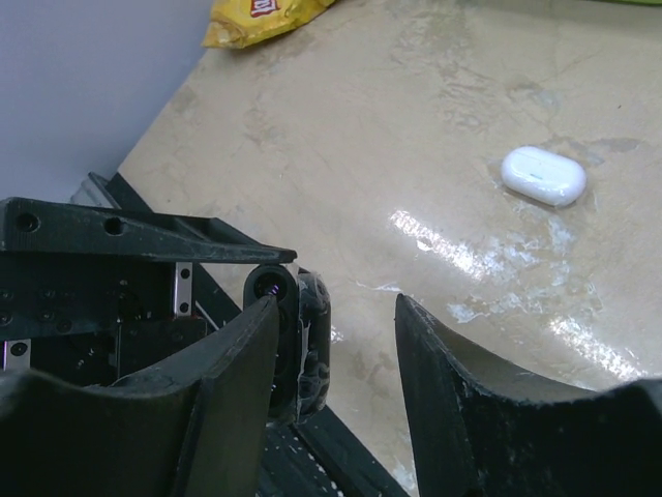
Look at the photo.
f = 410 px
* **depth at point [593, 344]:** 29.6 centimeters
* **range to point [253, 353]:** 10.5 centimeters
* **point [484, 107] distance from lens:** 39.2 centimeters
* **point [164, 140] to point [624, 150] straight line:** 56.5 centimeters
